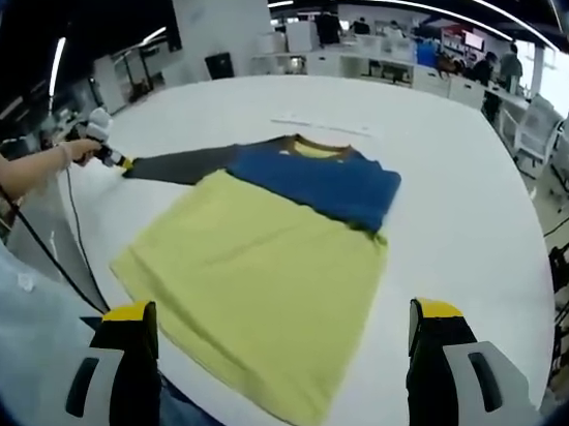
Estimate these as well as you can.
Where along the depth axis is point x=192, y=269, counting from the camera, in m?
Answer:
0.266 m
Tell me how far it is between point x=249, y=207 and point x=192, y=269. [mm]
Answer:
128 mm
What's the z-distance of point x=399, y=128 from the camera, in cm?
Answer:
48.2 cm
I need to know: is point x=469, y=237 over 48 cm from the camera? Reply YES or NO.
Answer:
NO
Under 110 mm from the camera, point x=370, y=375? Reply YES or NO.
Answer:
NO
